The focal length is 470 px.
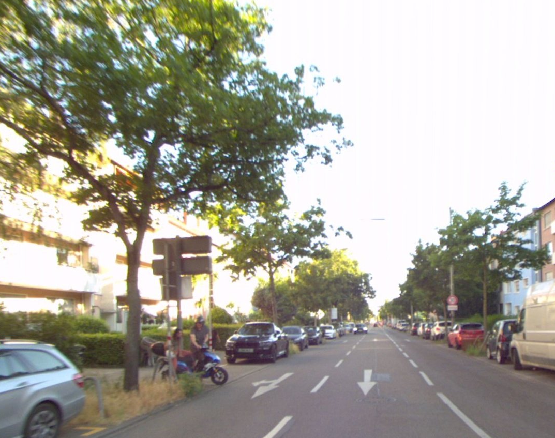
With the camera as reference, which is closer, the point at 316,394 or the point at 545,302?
the point at 316,394

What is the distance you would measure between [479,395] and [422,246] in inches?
995

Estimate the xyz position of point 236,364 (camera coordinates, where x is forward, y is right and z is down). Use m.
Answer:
(19.24, -1.62, 6.00)

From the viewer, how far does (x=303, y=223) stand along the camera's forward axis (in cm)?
2624

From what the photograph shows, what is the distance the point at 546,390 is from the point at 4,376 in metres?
10.9

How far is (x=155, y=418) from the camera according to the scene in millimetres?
8777

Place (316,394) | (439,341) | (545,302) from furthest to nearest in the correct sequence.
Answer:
(439,341) > (545,302) > (316,394)

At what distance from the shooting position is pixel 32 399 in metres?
6.25

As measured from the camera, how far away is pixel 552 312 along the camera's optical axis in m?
10.7

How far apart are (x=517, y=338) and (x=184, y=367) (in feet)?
32.0

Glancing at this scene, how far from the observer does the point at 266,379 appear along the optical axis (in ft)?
46.4

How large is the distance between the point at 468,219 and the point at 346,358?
8.36m

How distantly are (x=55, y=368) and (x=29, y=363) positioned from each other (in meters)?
0.55

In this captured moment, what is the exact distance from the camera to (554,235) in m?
40.0

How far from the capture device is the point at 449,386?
36.0 feet

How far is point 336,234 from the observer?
87.4 feet

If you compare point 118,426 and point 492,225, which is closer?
point 118,426

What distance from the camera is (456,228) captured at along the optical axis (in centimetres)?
2177

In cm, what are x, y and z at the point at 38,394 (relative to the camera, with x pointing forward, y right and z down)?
(642, -312, 234)

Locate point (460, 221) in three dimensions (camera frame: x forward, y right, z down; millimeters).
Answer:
(19581, 7857, 34)

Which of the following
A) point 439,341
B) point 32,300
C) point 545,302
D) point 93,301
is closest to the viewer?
point 545,302

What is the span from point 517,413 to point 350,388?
4495mm

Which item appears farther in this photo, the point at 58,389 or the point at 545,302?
the point at 545,302
